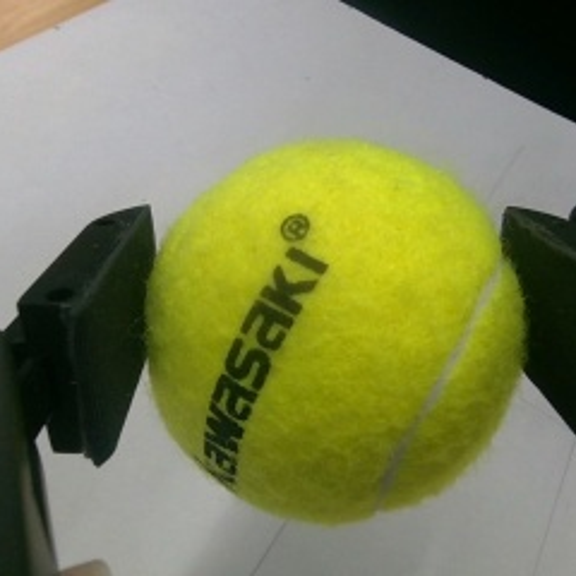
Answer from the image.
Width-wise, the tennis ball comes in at 5.3 cm.
